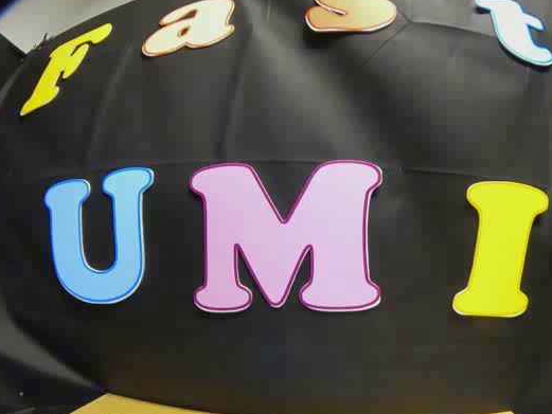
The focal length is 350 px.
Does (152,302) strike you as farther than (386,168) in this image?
Yes

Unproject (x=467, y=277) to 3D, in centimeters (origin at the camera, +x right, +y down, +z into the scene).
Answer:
(35.0, 14.1, 53.8)

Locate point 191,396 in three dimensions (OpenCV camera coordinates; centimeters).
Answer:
(-23.5, 47.5, 67.3)

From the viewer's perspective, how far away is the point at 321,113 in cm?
61.8

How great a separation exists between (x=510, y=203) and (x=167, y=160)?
67.5 centimetres

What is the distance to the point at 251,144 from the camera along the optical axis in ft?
2.09

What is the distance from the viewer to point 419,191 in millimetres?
569

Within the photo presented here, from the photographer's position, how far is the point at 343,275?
58.4 cm

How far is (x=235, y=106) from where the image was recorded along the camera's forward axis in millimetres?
651

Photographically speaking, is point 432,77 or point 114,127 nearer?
point 432,77

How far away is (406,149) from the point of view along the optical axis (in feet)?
1.90

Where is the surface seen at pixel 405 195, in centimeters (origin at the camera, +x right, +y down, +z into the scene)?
(22.6, -2.8, 57.5)

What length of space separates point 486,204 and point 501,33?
1.511 feet

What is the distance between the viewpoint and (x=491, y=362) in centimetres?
51.5

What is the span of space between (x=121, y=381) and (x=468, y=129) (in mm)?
1036

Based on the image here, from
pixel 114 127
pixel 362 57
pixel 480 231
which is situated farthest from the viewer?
pixel 114 127

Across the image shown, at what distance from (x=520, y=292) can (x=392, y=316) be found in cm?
26.8

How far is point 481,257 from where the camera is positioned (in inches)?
20.99

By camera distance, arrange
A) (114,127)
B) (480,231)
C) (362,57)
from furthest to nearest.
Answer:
(114,127) > (362,57) > (480,231)

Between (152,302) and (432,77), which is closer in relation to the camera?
(432,77)

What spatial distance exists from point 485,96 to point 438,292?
0.45 meters

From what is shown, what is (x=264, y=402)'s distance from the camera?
0.63m

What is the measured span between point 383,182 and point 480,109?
0.26m
